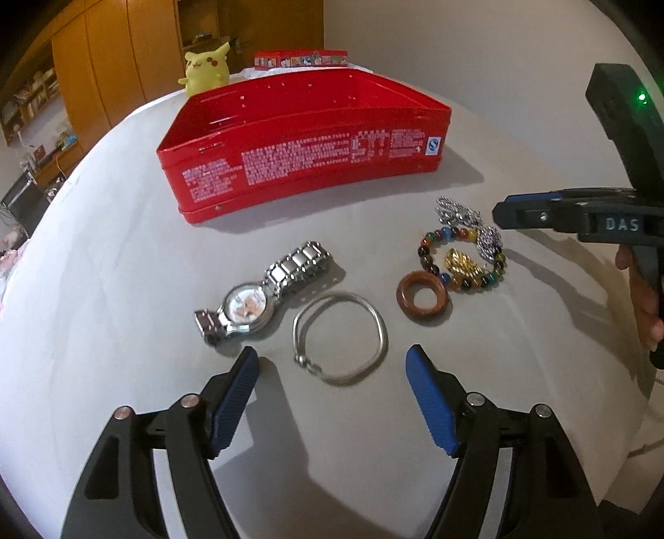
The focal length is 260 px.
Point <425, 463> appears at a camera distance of 0.089 m.
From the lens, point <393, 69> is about 1.032 m away.
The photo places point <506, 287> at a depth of 0.144 m.
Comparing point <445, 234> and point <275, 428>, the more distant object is point <445, 234>.
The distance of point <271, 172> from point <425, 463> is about 0.202 m.
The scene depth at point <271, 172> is 0.171 m.
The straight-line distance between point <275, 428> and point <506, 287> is 0.162 m.
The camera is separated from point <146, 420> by 0.062 m.
